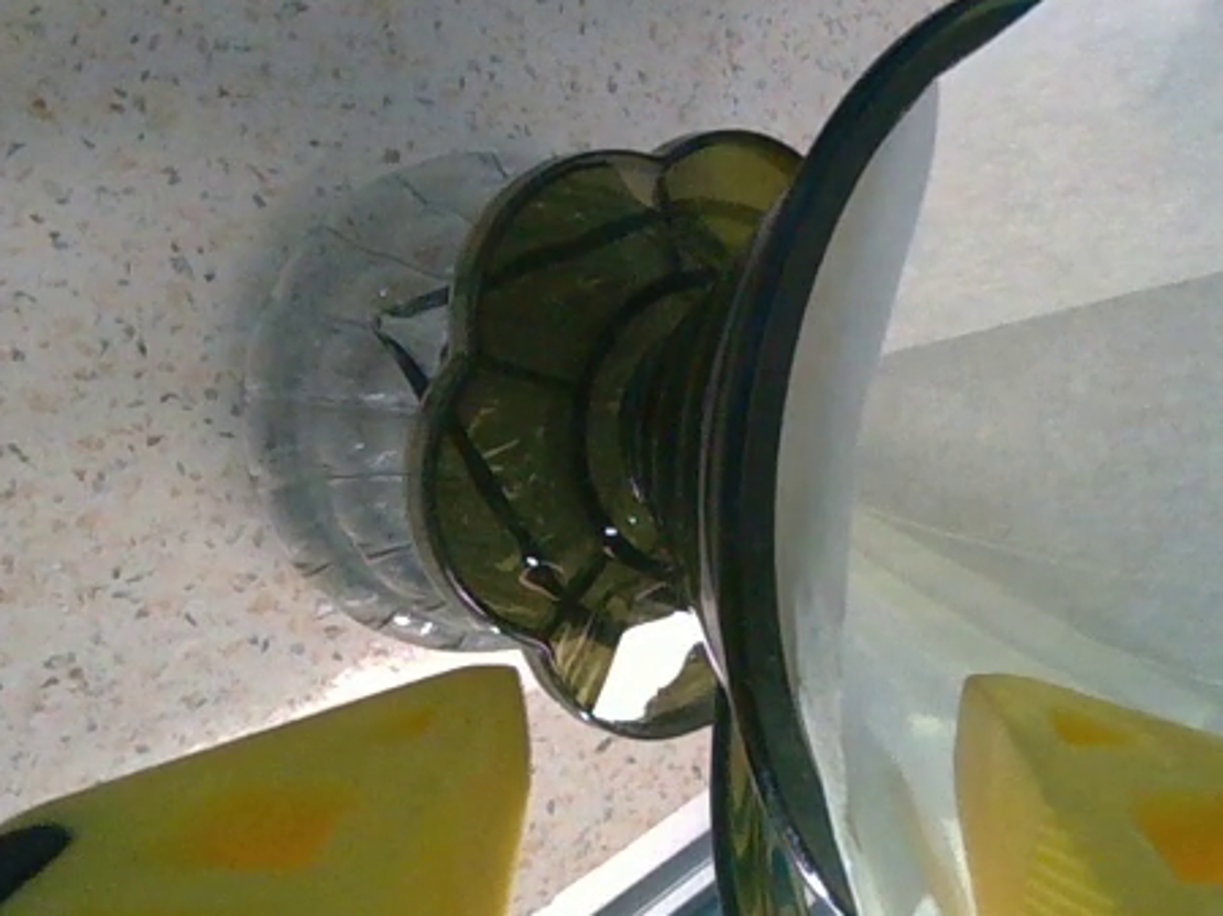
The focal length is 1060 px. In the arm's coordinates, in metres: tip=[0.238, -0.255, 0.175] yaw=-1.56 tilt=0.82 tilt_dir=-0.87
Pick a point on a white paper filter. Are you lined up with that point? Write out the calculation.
White paper filter: at (1134, 371)
Going straight down, the gripper lands at: (739, 726)
Offset right in the image ~ 0.072 m
Offset up in the image ~ 0.030 m
Image right, in the arm's axes = (cos(yaw), sin(yaw)) = (cos(-1.56), sin(-1.56)) = (0.011, -1.000)
Image up, in the arm's axes = (-sin(yaw), cos(yaw)) = (1.000, 0.011)
Move = offset right * image right + offset up * image up = 0.072 * (0.011, -1.000) + 0.030 * (1.000, 0.011) = (0.031, -0.072) m
Goal = tip + move = (0.238, -0.255) + (0.031, -0.072) = (0.269, -0.327) m
Length of the move = sqrt(0.031**2 + (-0.072)**2) = 0.078 m
Lined up (within 0.02 m)? 0.078 >= 0.02, so no
